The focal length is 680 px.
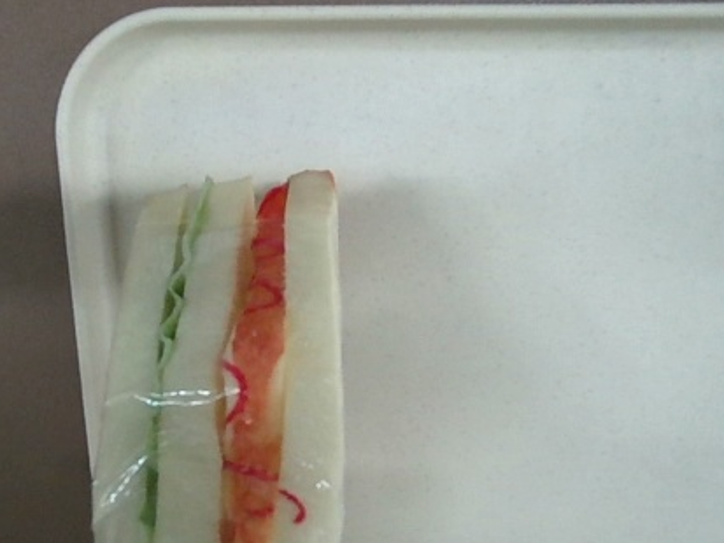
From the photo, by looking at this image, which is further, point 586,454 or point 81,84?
point 586,454

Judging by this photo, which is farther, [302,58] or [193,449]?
[302,58]

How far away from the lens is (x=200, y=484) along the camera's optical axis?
11.4 cm

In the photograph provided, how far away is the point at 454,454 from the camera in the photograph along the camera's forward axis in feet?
0.721

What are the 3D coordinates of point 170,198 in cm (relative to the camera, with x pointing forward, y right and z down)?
(15.9, -4.5, -1.7)

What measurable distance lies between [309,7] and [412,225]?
6.6 centimetres

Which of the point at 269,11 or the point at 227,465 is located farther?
the point at 269,11

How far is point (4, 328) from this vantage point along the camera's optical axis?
0.697 ft

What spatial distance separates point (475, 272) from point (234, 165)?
7.9 centimetres

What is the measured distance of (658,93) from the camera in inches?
7.90

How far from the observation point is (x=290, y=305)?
137mm

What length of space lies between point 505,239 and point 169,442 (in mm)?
124

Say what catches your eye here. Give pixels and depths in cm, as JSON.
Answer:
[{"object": "sandwich", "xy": [223, 445], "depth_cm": 11.8}, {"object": "tray", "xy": [589, 251], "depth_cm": 20.8}]

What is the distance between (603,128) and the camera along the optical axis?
20.2 centimetres

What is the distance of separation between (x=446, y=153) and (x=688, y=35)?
0.234ft

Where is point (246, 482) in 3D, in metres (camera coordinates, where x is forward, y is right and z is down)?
(0.115, -0.020, 0.037)

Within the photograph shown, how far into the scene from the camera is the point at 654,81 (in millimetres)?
200

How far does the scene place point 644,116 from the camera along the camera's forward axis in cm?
20.1
